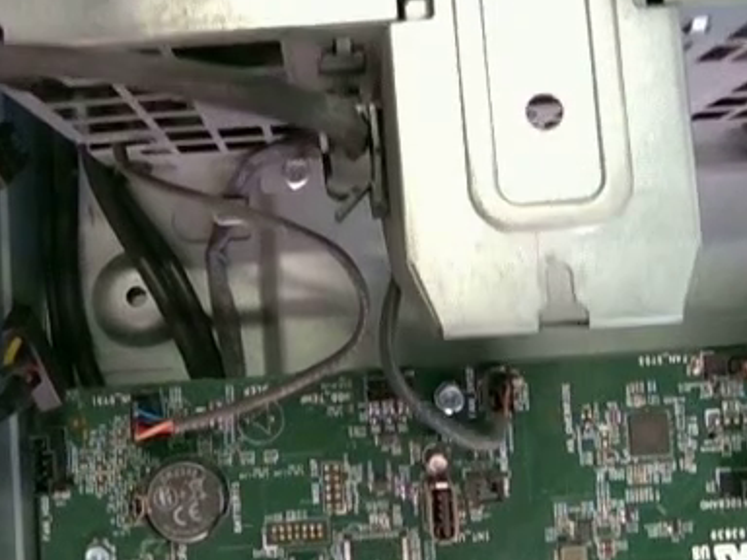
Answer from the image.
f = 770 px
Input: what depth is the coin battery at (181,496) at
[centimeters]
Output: 19.7
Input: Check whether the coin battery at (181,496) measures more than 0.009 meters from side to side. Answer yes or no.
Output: yes
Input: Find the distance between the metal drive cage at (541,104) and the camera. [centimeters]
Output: 12.6
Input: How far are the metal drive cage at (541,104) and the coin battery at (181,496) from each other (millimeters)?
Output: 131
